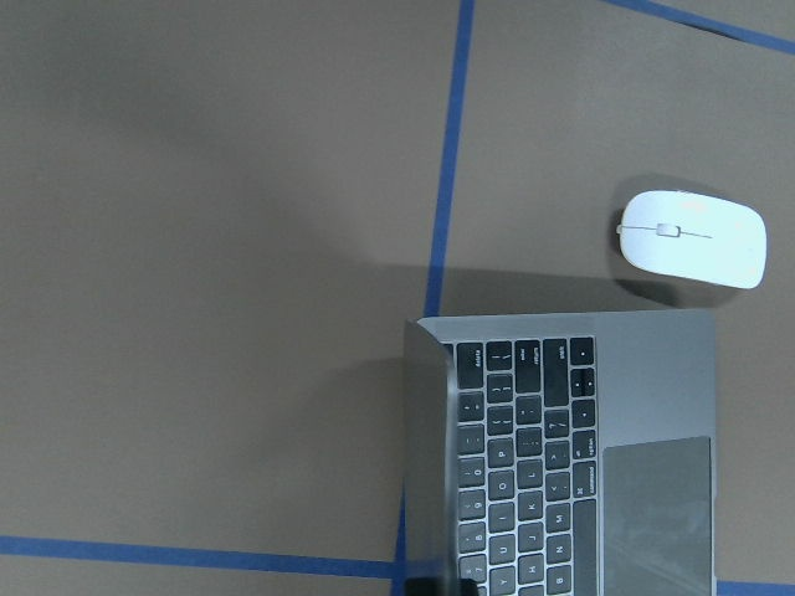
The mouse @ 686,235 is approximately 5.7 centimeters in width.
